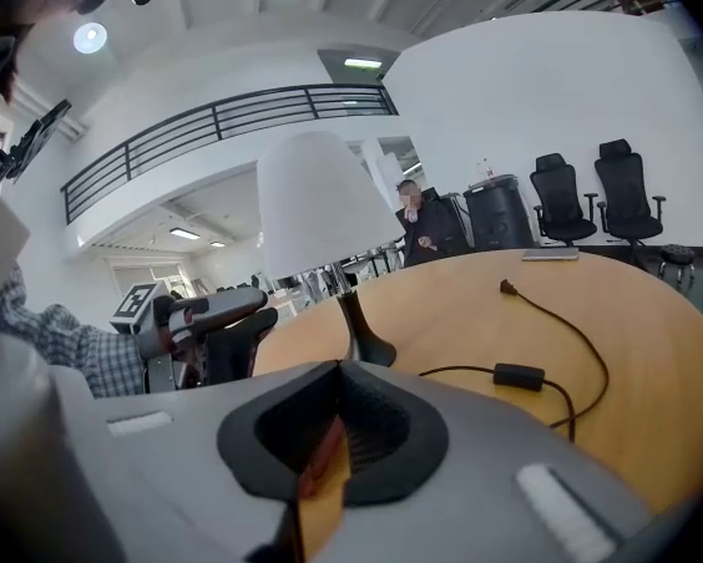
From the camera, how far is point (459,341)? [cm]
Approximately 28 cm

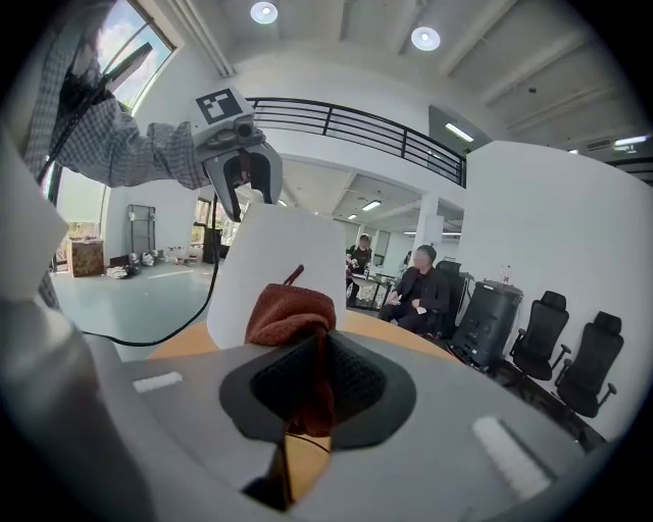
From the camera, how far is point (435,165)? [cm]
Approximately 236 cm

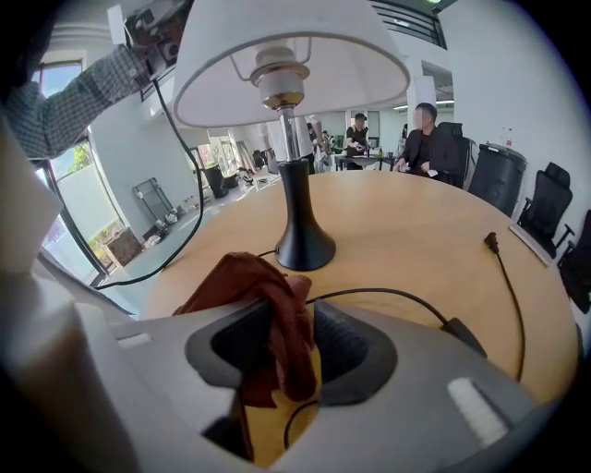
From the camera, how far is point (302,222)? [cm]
Approximately 18 cm

